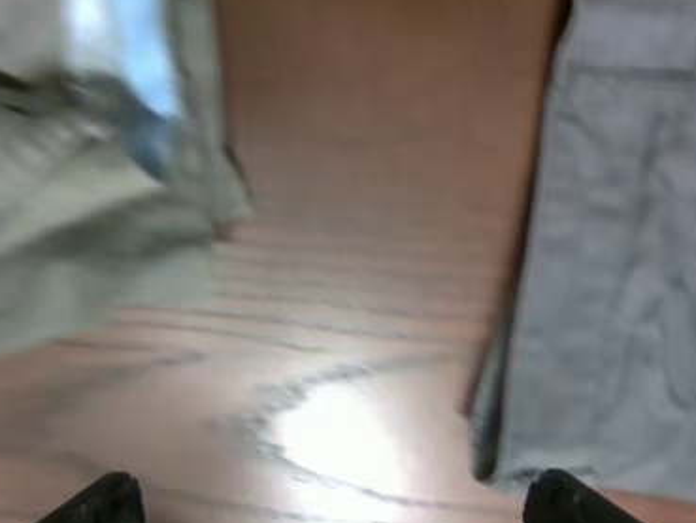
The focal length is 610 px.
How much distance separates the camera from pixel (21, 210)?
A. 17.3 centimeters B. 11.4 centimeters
A
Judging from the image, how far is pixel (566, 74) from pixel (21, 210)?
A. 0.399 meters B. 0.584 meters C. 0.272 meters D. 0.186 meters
D
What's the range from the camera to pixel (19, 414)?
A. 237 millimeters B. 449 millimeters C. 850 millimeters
A
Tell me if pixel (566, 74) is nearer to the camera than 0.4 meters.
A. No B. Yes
B
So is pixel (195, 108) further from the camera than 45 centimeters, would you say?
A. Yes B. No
B
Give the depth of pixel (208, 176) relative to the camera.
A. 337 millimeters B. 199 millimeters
B
